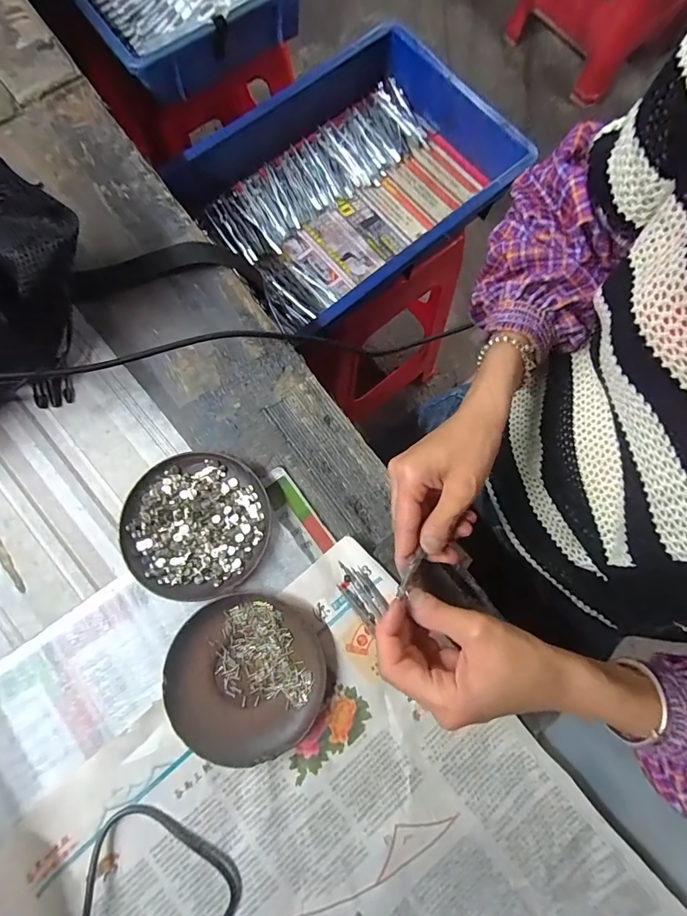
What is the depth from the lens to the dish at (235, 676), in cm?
32.8
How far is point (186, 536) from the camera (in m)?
0.34
